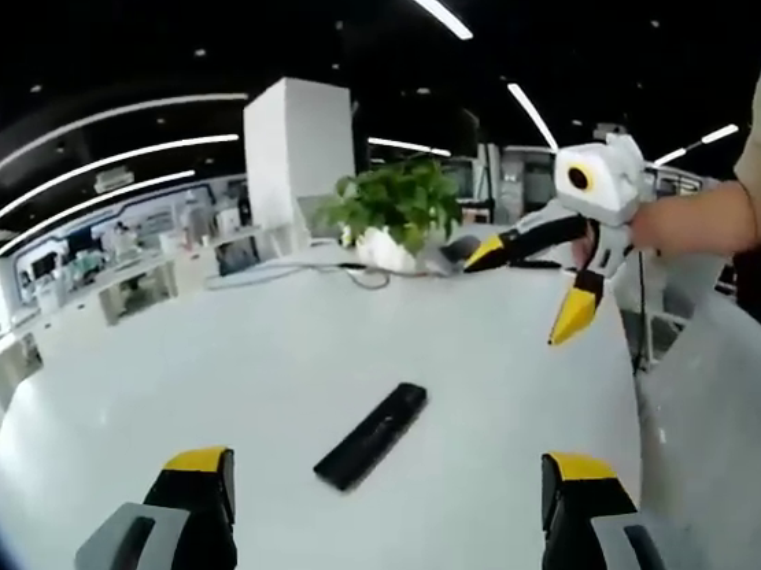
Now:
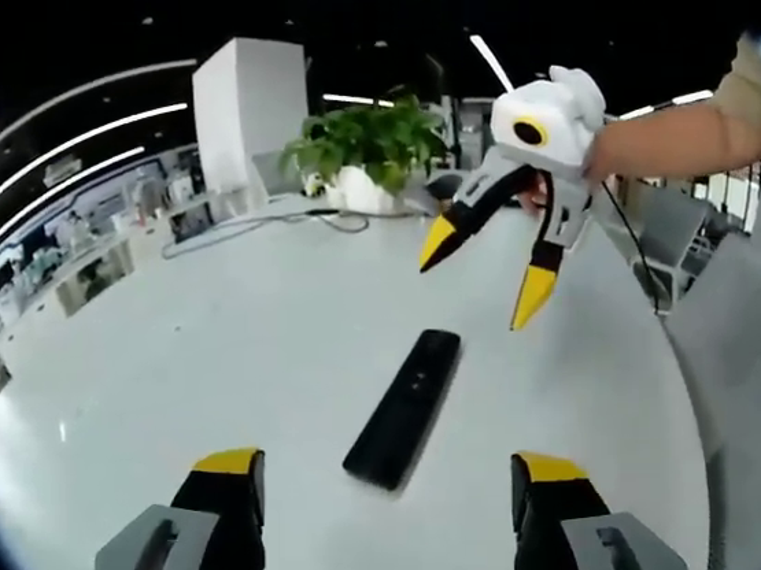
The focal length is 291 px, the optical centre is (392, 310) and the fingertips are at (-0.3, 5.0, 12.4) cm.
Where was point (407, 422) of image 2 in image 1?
[370, 448]
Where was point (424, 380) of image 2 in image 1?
[390, 421]
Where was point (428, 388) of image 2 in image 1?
[392, 427]
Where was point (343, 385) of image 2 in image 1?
[332, 416]
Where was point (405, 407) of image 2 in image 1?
[369, 439]
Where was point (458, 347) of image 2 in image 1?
[424, 399]
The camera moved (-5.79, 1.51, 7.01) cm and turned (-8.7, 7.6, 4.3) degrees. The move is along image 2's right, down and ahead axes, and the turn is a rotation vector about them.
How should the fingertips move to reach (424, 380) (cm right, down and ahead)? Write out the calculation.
Same point in image 1: (390, 421)
Lens distortion: small
With the camera's turn undone = (390, 421) rotated by (8.7, -7.6, -4.3) degrees = (359, 375)
Shift in x = 359 - 424 = -65 px
Pixels from centre = 359 - 392 = -33 px
Depth = (focal length · move right - pixels from centre · move ahead) / shift = (291 · (-5.79) - (-33) · 7.01) / (-65) = (-1684.89 - (-231.33)) / (-65) = -1453.56 / (-65) = 22.4 cm
Right of the camera = (x - centre x) · depth / focal length = (424 - 392) · 22.4 / 291 = 2.5 cm
Down from the camera = (y - centre y) · depth / focal length = (380 - 310) · 22.4 / 291 = 5.4 cm
Offset = (right, down, depth) - fingertips = (2.5, 5.4, 22.4) - (-0.3, 5.0, 12.4) = (2.8, 0.4, 10.0) cm
Would closing now pinch that exact spot? no
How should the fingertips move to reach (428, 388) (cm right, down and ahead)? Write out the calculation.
Same point in image 1: (392, 427)
Lens distortion: small
With the camera's turn undone = (392, 427) rotated by (8.7, -7.6, -4.3) degrees = (361, 380)
Shift in x = 361 - 428 = -67 px
Pixels from centre = 361 - 392 = -31 px
Depth = (focal length · move right - pixels from centre · move ahead) / shift = (291 · (-5.79) - (-31) · 7.01) / (-67) = (-1684.89 - (-217.31)) / (-67) = -1467.58 / (-67) = 21.9 cm
Right of the camera ≈ 2.8 cm
Down from the camera ≈ 6.1 cm
Offset = (right, down, depth) - fingertips = (2.8, 6.1, 21.9) - (-0.3, 5.0, 12.4) = (3.1, 1.1, 9.5) cm
Would closing now pinch that exact spot? no
